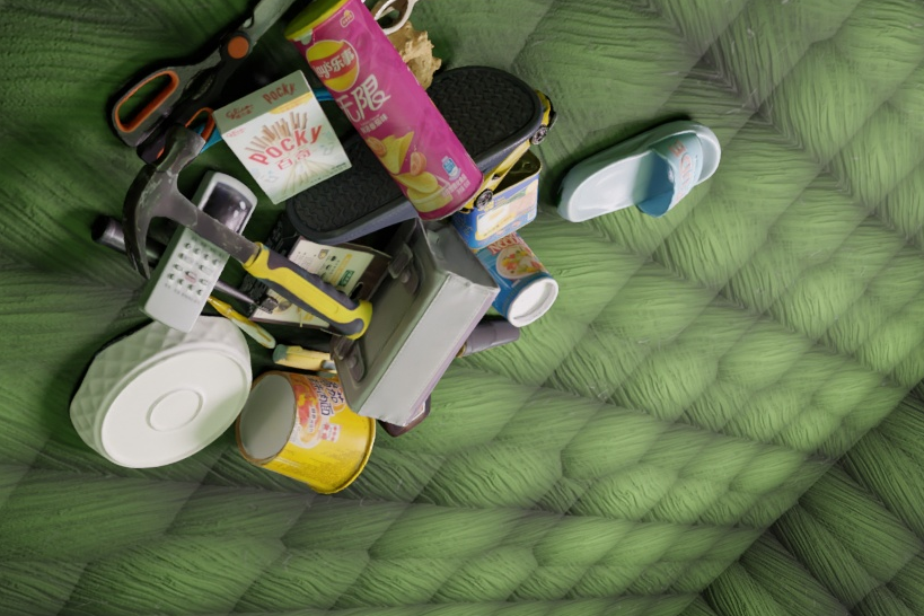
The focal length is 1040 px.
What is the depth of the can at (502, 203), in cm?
115.2
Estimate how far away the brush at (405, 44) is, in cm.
94.1
